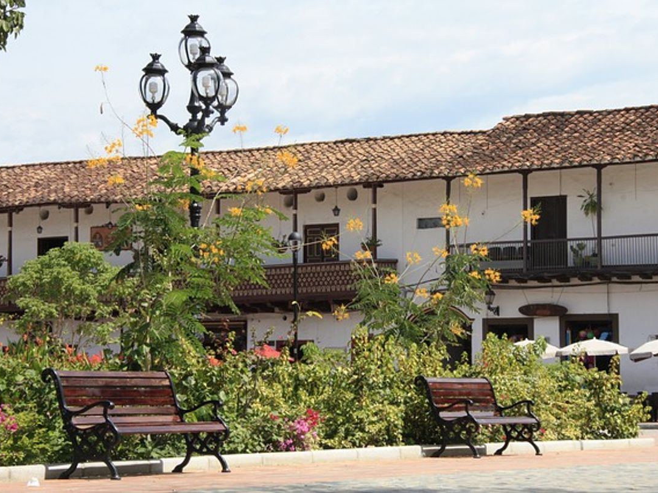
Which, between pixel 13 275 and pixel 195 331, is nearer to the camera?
pixel 195 331

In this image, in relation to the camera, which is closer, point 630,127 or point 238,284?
point 238,284

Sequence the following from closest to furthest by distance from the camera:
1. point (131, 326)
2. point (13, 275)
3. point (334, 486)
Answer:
1. point (334, 486)
2. point (131, 326)
3. point (13, 275)

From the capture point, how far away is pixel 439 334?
22048 millimetres

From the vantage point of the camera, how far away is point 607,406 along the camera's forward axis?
19.7 m

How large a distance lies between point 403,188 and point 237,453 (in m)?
28.4

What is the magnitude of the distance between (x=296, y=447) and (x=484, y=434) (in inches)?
124

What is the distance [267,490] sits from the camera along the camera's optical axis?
1097 cm

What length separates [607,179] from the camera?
1556 inches

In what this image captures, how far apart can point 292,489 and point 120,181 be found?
679 cm

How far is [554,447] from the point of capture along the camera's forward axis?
17.7 m

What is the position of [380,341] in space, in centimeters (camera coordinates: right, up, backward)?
(61, -113, -1803)

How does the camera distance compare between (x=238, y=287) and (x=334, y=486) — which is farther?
(x=238, y=287)

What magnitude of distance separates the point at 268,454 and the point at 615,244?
25.5 meters

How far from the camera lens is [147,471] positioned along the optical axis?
522 inches

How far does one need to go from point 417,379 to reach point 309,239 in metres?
26.8

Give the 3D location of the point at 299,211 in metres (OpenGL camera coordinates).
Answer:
(-0.85, 1.01, -44.20)

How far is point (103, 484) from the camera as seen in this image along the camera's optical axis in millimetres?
11924

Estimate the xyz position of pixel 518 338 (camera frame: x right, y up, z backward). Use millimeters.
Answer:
(5015, -2451, -40109)

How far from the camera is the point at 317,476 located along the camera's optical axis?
12.9 m

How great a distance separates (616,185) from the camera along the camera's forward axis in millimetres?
39366

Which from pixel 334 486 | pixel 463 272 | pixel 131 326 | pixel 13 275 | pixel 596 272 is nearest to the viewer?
pixel 334 486

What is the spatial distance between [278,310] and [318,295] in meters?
2.54
